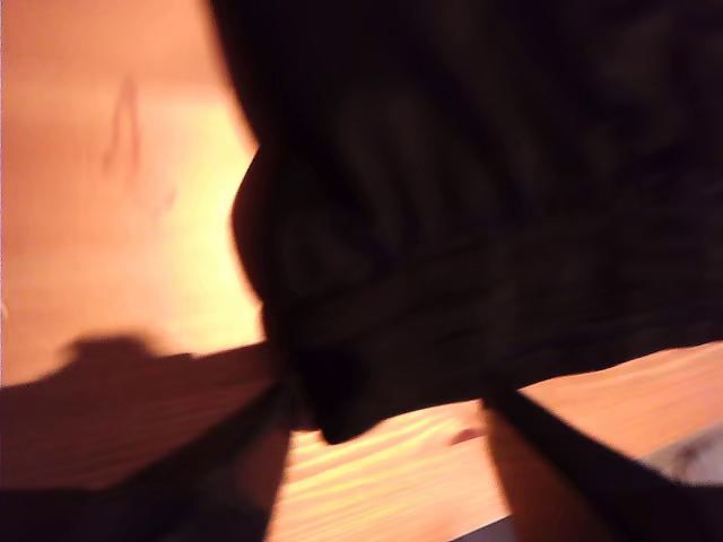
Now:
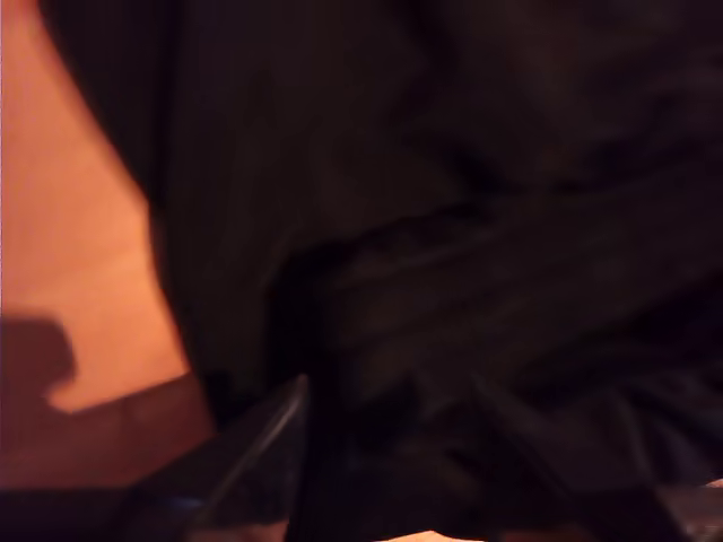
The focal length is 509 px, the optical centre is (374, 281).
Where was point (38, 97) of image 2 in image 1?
out of view
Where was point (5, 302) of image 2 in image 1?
out of view
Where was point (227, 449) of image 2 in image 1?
on the gripper
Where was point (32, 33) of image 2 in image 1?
out of view
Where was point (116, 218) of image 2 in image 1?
out of view
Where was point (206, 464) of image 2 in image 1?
on the gripper
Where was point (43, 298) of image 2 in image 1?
out of view
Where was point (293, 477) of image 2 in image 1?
on the gripper
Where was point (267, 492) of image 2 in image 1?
on the gripper
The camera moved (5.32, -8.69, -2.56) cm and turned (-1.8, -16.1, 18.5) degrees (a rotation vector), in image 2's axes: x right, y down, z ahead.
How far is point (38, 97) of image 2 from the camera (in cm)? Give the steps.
Match in image 1: out of view, so can't triangulate
Estimated depth ≈ 19.1 cm
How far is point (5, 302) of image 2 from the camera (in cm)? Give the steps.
Match in image 1: out of view, so can't triangulate
Estimated depth ≈ 18.7 cm
